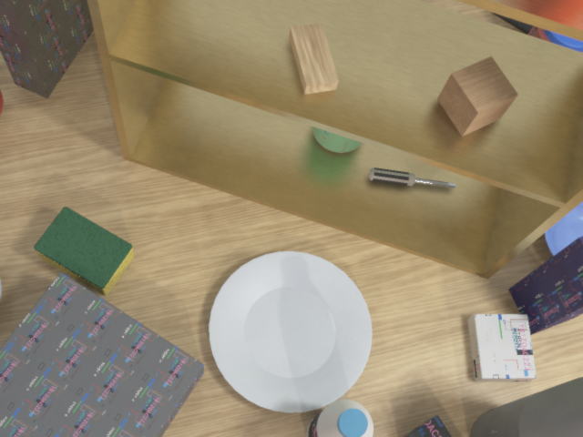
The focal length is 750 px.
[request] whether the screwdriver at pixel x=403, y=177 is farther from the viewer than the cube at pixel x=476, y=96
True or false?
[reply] True
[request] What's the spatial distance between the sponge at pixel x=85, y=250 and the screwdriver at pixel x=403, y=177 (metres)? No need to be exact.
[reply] 0.42 m
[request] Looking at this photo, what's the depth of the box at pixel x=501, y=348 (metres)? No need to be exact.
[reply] 0.93 m
